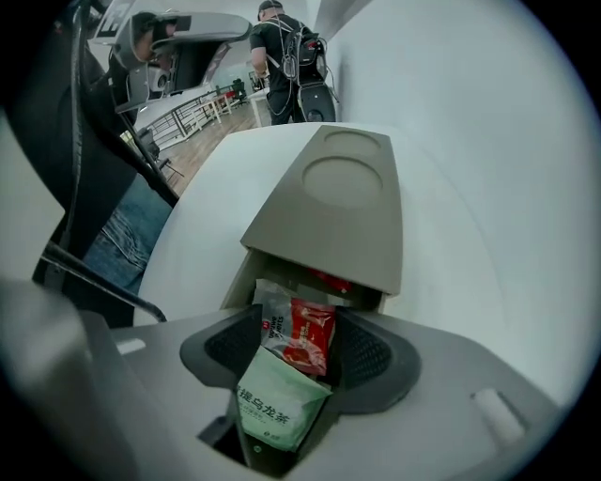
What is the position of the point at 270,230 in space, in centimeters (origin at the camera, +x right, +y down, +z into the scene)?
(-2.3, -0.6, 11.6)

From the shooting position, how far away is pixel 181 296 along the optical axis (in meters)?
0.16

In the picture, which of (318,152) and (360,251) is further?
(318,152)

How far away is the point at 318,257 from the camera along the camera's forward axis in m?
0.10

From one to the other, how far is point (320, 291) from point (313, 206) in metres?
0.09

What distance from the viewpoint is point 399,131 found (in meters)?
0.36

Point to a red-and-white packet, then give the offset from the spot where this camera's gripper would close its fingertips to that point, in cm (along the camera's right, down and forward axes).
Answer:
[304, 335], offset (1.2, 2.9, -0.2)

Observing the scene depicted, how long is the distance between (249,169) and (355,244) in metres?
0.28

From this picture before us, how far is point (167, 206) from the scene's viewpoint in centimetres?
23.7

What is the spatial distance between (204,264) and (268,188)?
0.16 m

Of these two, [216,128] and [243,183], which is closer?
[243,183]

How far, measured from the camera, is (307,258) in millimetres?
102

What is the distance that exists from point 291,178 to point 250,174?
0.562 feet

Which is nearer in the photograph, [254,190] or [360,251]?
[360,251]

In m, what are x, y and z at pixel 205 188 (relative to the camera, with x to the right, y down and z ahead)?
(-0.207, -0.110, 0.271)

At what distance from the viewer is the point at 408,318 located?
12.4cm

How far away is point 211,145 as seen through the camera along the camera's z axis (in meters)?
2.45

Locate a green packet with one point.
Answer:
(278, 404)

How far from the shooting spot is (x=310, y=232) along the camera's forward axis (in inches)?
4.42
